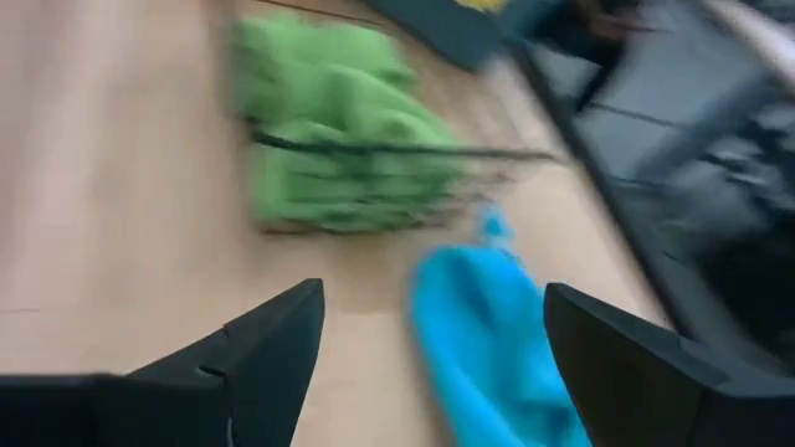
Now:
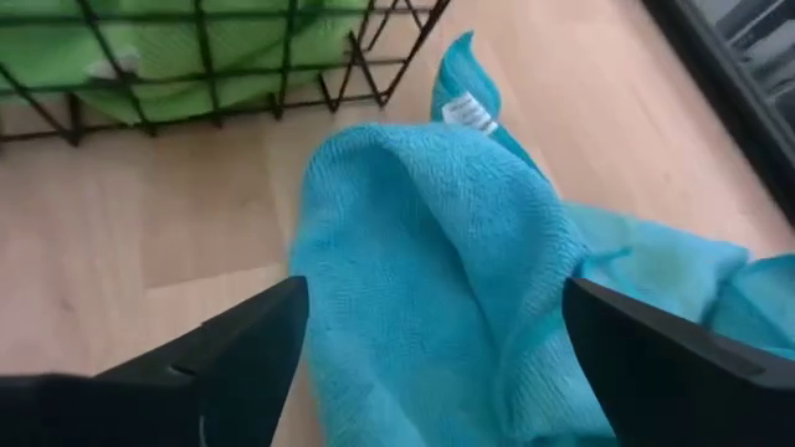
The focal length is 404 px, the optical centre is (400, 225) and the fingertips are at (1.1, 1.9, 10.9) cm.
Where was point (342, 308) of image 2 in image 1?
[441, 335]
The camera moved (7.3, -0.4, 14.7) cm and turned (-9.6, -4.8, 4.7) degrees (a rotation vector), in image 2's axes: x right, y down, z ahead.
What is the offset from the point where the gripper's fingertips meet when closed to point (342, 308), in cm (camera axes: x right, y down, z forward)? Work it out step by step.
Same point in image 1: (441, 335)
Lens distortion: small
Corrected for the turn = (441, 335) rotated by (9.6, 4.8, -4.7) degrees = (480, 261)
Disparity in x = 480 − 342 = 138 px
Pixels from centre = 480 − 400 = 80 px
Depth = (focal length × move right − pixels from centre × move ahead) ÷ disparity = (404 × 7.3 − 80 × 14.7) ÷ 138 = (2949.2 − 1176) ÷ 138 = 1773.2 ÷ 138 = 12.8 cm
Right of the camera = (x − centre x) × depth ÷ focal length = (342 − 400) × 12.8 ÷ 404 = -1.8 cm
Down from the camera = (y − centre y) × depth ÷ focal length = (308 − 225) × 12.8 ÷ 404 = 2.6 cm
Offset = (right, down, depth) − fingertips = (-1.8, 2.6, 12.8) − (1.1, 1.9, 10.9) = (-2.9, 0.7, 1.9) cm
Between the fingers? maybe
